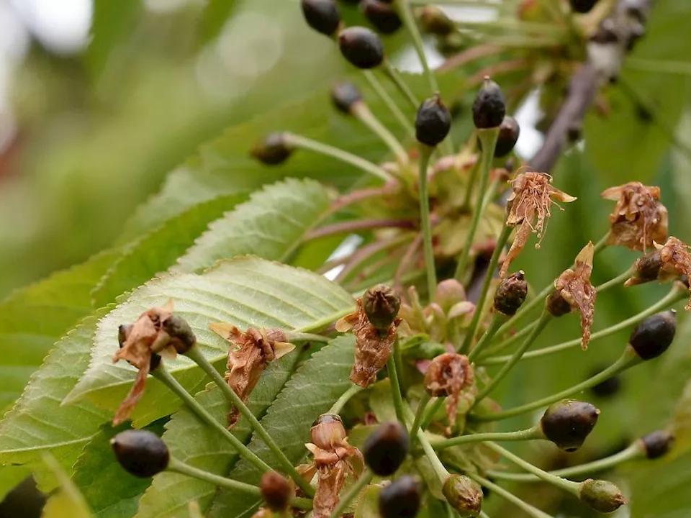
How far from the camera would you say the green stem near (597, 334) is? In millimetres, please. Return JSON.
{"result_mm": 195}
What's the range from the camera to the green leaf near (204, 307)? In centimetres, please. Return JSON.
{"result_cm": 19.2}
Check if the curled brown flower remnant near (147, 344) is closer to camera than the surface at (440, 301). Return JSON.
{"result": true}
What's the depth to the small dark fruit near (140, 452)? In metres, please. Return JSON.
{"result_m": 0.170}
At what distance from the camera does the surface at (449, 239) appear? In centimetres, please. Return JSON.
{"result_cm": 23.3}
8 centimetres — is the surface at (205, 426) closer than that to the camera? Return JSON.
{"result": false}
